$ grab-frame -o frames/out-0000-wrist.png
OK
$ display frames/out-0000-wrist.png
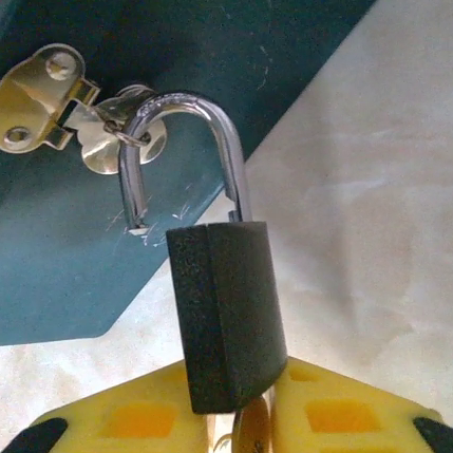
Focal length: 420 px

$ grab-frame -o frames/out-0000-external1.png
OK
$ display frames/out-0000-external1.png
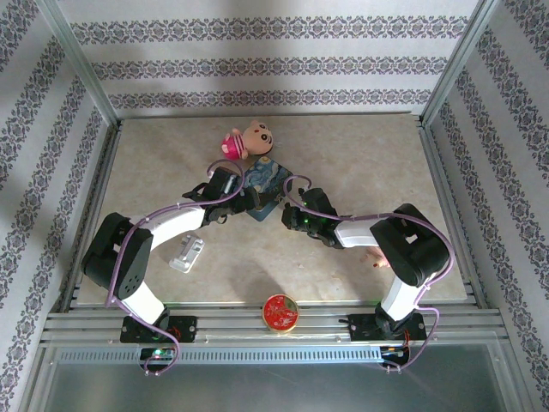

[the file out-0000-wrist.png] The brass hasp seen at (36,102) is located 69 millimetres from the end effector's fingertips.
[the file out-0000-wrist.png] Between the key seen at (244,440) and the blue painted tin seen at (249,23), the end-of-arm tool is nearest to the key.
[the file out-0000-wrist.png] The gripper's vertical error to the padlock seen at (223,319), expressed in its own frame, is 30 millimetres up.
